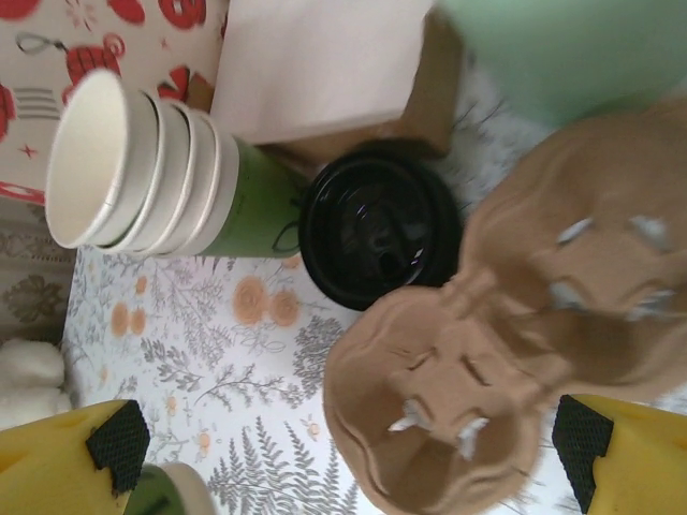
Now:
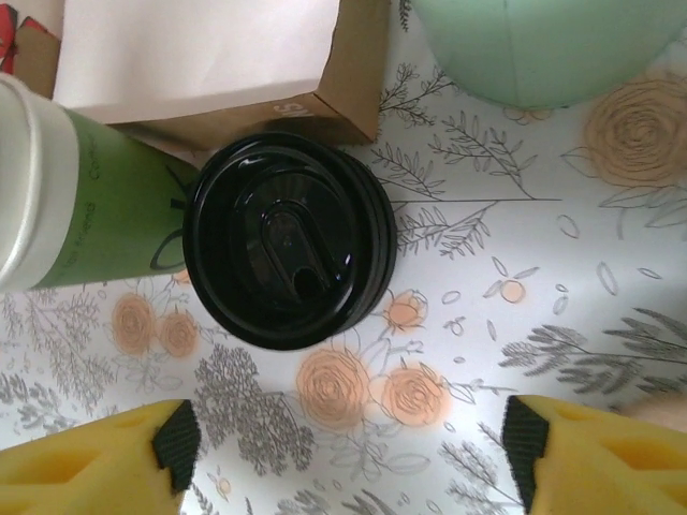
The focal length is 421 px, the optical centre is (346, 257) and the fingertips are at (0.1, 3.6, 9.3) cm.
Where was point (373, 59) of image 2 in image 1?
[446, 94]
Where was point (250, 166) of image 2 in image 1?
[353, 174]
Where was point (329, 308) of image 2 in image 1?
[403, 282]
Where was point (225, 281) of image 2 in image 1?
[327, 259]
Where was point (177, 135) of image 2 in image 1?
[298, 153]
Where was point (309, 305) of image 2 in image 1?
[389, 279]
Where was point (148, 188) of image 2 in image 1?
[277, 189]
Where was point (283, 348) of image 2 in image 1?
[368, 307]
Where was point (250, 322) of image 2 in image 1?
[343, 289]
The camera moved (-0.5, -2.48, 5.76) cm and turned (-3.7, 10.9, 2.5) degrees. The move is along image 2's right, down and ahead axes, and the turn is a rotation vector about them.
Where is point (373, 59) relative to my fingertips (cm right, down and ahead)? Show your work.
Match in image 1: (446, 94)
Lens distortion: small
Without the rotation = (446, 94) rotated by (3.7, -10.9, -2.5) degrees = (358, 64)
Shift in x = 358 - 373 = -15 px
Pixels from centre = 358 - 346 = 12 px
Depth = (focal length · move right - pixels from centre · move ahead) / shift = (421 · (-0.5) - 12 · 5.76) / (-15) = (-210.5 - 69.12) / (-15) = -279.62 / (-15) = 18.6 cm
Right of the camera = (x - centre x) · depth / focal length = (373 - 346) · 18.6 / 421 = 1.2 cm
Down from the camera = (y - centre y) · depth / focal length = (59 - 257) · 18.6 / 421 = -8.7 cm
From the fingertips = (right, down, depth) - fingertips = (1.2, -8.7, 18.6) - (0.1, 3.6, 9.3) = (1.1, -12.3, 9.3) cm
Between the fingers? no
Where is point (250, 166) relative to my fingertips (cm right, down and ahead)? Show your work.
Match in image 1: (353, 174)
Lens distortion: small
Without the rotation = (353, 174) rotated by (3.7, -10.9, -2.5) degrees = (267, 145)
Shift in y = 145 - 166 = -21 px
Pixels from centre = 145 - 257 = -112 px
Depth = (focal length · move down - pixels from centre · move ahead) / shift = (421 · (-2.48) - (-112) · 5.76) / (-21) = (-1044.08 - (-645.12)) / (-21) = -398.96 / (-21) = 19.0 cm
Right of the camera = (x - centre x) · depth / focal length = (250 - 346) · 19.0 / 421 = -4.3 cm
Down from the camera = (y - centre y) · depth / focal length = (166 - 257) · 19.0 / 421 = -4.1 cm
From the fingertips = (right, down, depth) - fingertips = (-4.3, -4.1, 19.0) - (0.1, 3.6, 9.3) = (-4.4, -7.7, 9.7) cm
Between the fingers? no
